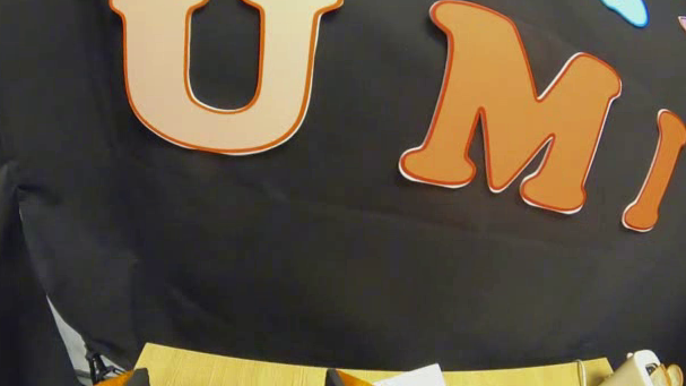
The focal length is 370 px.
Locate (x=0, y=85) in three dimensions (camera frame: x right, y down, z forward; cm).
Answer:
(-58.4, -25.9, 40.5)

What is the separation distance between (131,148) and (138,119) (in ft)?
0.21

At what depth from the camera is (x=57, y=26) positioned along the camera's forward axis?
40.8cm

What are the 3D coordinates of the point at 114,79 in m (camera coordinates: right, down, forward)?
(-0.351, -0.225, 0.476)

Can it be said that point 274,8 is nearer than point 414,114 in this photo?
Yes

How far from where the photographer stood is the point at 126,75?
467 mm

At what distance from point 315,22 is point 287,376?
0.64m

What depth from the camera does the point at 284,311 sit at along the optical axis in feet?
2.20

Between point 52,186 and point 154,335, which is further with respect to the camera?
point 154,335

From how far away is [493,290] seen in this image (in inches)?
25.08

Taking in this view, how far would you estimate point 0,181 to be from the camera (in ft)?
1.49

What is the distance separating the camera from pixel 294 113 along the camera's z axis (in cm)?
50.1

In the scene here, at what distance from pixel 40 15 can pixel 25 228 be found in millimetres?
507

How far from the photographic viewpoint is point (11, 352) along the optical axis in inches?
17.62

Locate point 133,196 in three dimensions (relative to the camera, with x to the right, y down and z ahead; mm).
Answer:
(-375, 0, 575)

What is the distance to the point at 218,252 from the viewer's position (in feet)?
2.01

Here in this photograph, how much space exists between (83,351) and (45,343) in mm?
249

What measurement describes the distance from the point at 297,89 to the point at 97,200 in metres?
0.45

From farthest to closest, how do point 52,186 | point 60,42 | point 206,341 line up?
1. point 206,341
2. point 52,186
3. point 60,42

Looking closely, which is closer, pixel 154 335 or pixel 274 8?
pixel 274 8

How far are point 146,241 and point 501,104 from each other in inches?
27.01

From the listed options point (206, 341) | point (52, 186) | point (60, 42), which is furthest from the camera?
point (206, 341)

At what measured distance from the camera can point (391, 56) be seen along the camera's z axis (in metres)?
0.47
